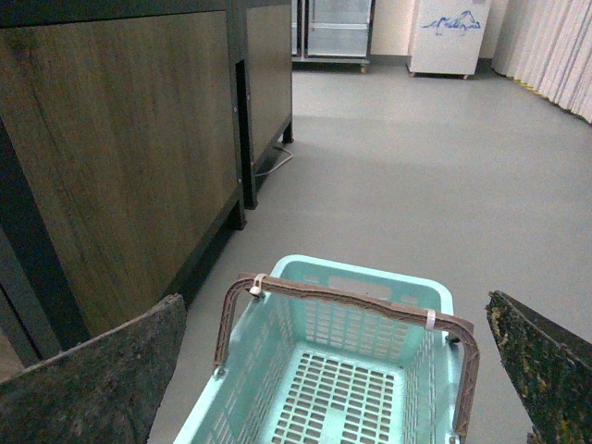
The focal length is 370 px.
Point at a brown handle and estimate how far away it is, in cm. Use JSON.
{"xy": [459, 327], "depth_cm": 36.5}
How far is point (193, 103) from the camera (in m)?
0.753
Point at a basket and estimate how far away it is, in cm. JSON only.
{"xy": [324, 364], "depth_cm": 67.1}
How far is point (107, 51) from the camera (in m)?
0.480
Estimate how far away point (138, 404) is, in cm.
7.8
